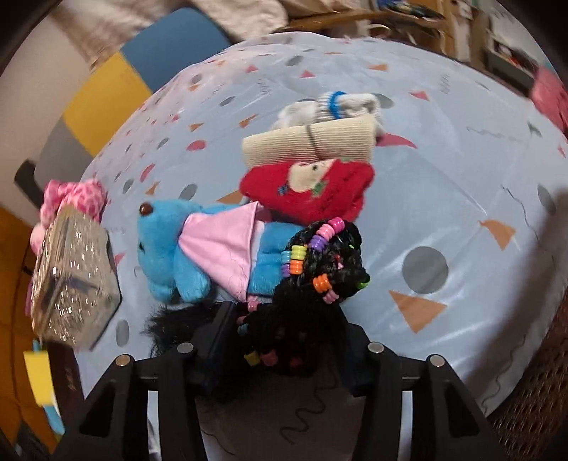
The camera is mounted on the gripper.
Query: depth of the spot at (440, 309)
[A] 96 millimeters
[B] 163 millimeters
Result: [A] 96 millimeters
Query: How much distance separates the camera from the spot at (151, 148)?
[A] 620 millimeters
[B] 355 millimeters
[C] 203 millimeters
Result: [B] 355 millimeters
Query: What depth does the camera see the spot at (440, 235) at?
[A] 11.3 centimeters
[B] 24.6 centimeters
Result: [A] 11.3 centimeters
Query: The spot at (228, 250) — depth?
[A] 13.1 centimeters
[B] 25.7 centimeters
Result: [A] 13.1 centimeters
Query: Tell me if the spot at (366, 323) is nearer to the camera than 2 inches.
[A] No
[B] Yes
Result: [A] No
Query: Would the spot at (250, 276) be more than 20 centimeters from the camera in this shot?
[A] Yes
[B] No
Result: [B] No
